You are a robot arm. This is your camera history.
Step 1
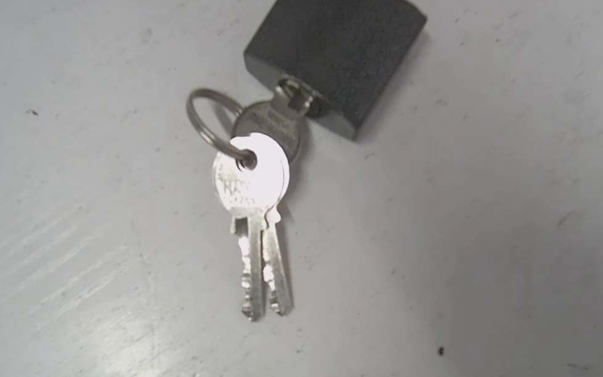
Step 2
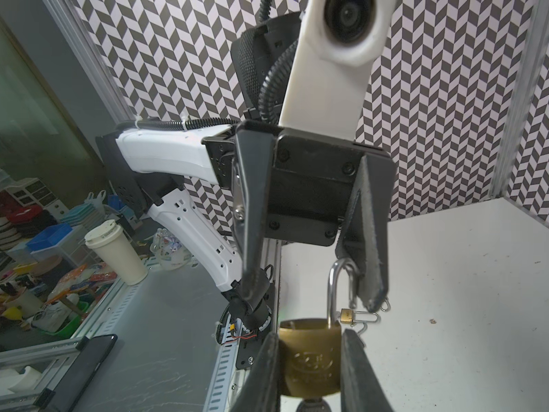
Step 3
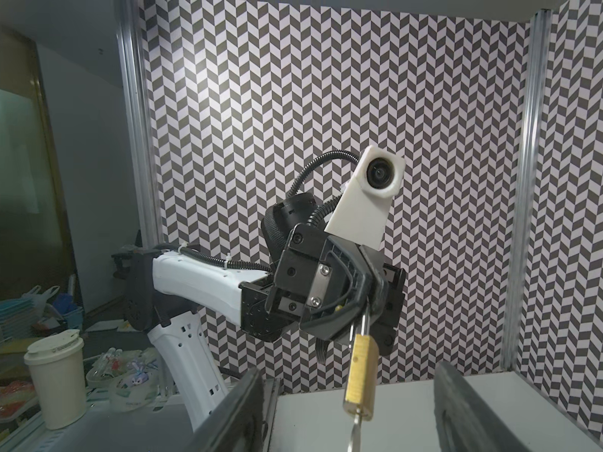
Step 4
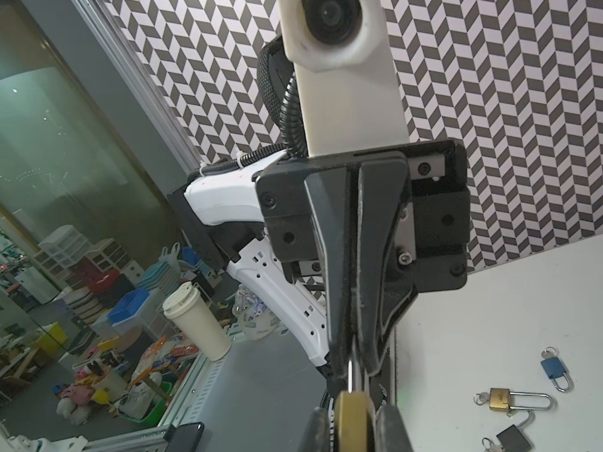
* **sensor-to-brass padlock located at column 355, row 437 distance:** 3.2 inches
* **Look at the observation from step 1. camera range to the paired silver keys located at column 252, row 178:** 4.0 inches
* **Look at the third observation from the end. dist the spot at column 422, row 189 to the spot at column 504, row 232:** 9.3 inches
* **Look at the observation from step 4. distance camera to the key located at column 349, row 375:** 4.1 inches
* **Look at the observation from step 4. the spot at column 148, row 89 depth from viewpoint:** 27.2 inches
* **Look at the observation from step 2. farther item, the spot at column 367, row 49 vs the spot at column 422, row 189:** the spot at column 422, row 189
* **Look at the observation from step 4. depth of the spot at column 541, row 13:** 20.0 inches
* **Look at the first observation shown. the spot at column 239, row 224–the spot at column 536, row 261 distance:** 2.8 inches
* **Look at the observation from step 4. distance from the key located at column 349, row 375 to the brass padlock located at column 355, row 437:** 0.9 inches
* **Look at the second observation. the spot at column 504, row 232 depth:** 20.4 inches
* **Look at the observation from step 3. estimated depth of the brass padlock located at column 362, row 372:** 4.3 inches
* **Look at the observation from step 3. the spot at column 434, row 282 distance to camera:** 27.4 inches
